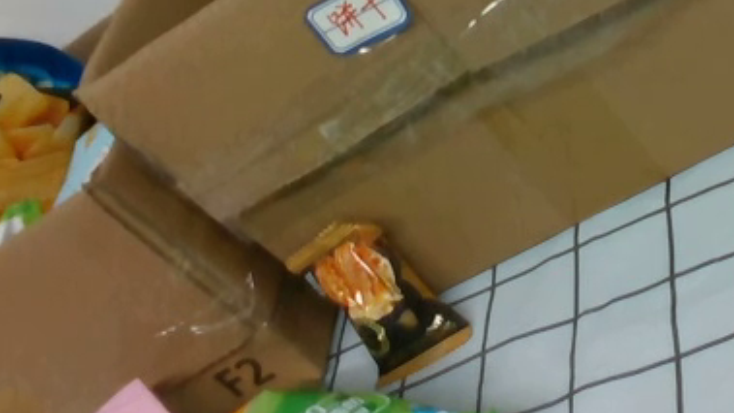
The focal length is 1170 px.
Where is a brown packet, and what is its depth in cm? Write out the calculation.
Position in the image: (407, 326)
Edges: (327, 228), (430, 364)
Size in pixels = √((430 - 327)² + (364 - 228)²) = 171 px
Real size ≈ 7.8 cm
Depth = focal length · real size / size in pixels = 1170 · 7.8 / 171 = 53.4 cm
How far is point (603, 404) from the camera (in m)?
0.46
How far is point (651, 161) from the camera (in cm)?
51.7
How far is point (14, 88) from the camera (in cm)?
63.8
